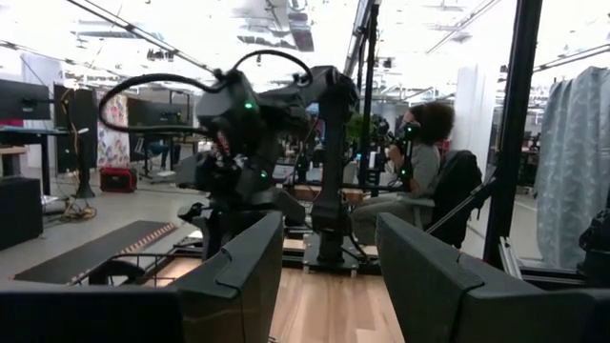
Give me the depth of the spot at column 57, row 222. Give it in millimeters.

3237 mm

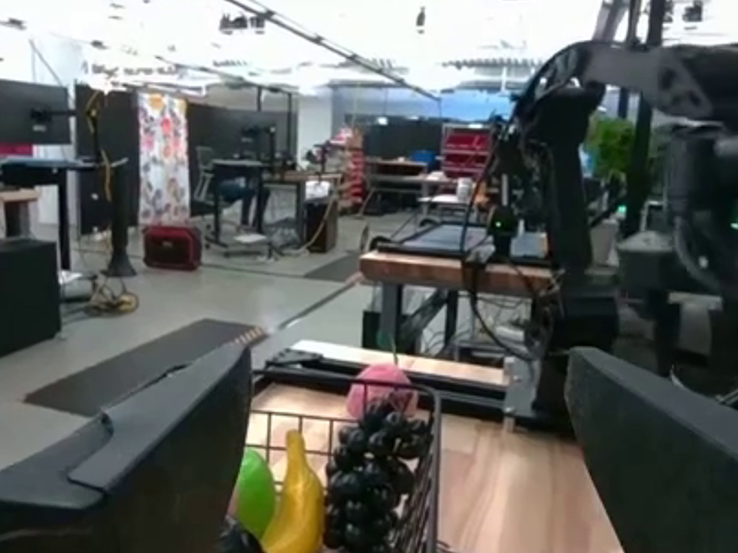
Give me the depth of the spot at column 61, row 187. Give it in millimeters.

3998 mm

